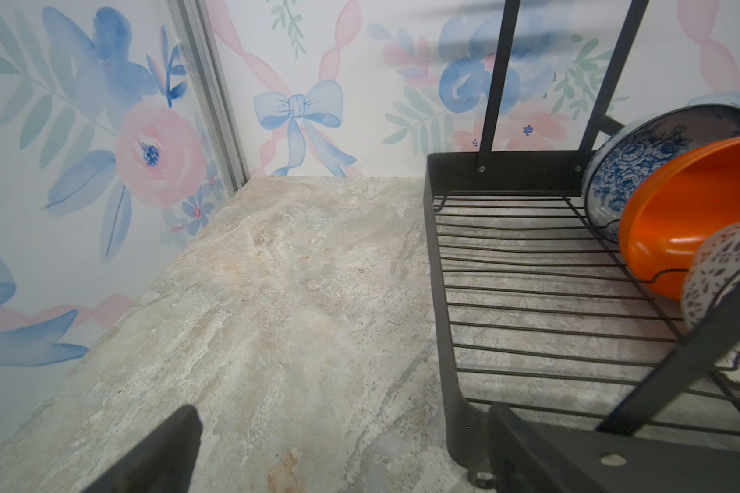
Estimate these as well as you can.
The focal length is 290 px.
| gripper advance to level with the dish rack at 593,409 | 5.9 centimeters |
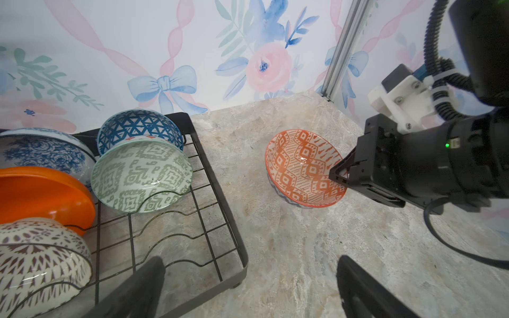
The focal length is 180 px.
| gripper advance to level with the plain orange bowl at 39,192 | 11.7 centimeters |
